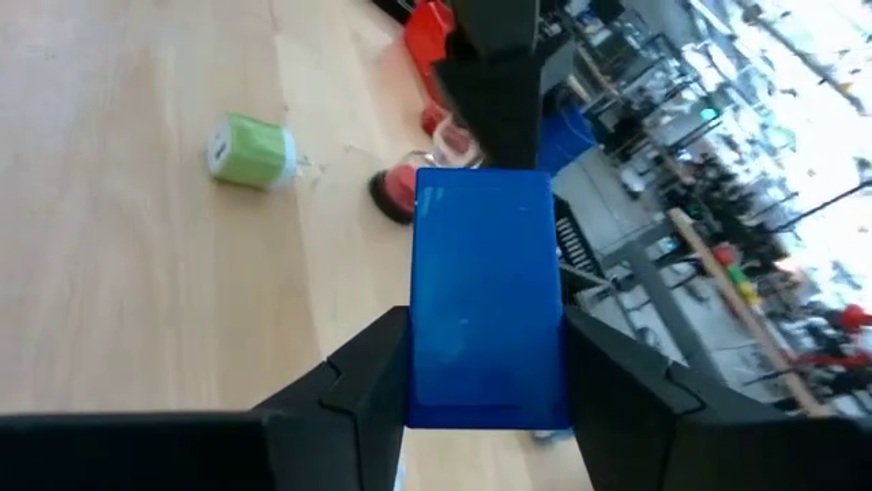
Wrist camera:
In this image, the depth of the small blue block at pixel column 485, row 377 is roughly 9.3cm.
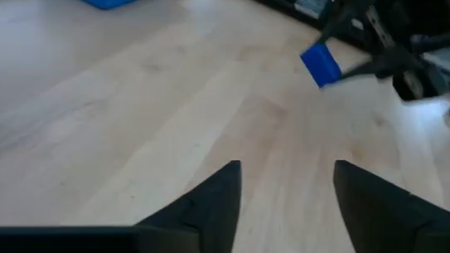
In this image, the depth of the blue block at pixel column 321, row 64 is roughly 23.1cm.
